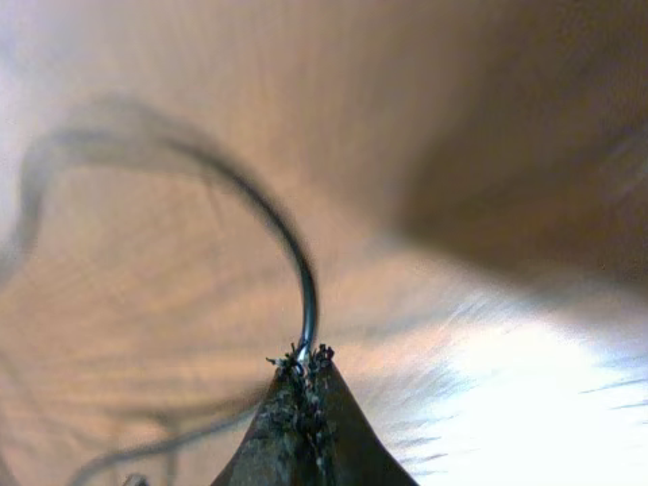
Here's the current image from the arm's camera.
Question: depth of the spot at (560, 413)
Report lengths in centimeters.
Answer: About 13.2cm

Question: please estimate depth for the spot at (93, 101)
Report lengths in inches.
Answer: About 9.1in

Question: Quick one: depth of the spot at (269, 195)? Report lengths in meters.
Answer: About 0.178m

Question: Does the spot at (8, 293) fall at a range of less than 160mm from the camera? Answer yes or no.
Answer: No

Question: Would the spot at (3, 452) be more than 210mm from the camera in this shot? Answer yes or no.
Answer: Yes

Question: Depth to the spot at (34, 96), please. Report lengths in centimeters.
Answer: About 26.4cm

